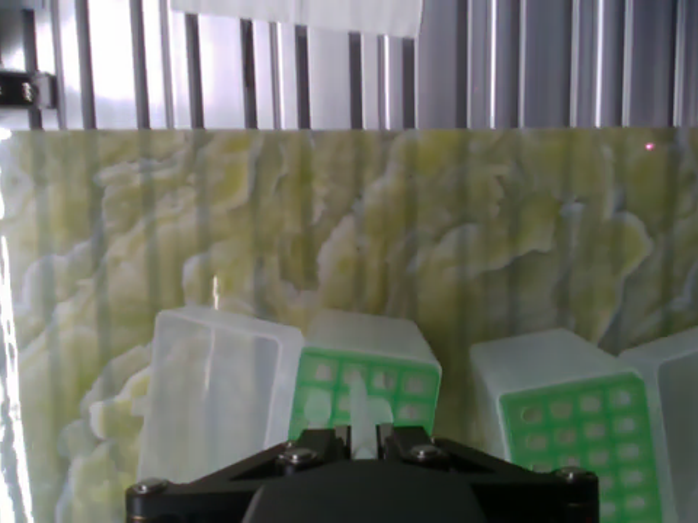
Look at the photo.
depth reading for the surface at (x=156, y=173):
50.4 centimetres
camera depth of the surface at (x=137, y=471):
53.6 centimetres
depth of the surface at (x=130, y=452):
53.4 centimetres
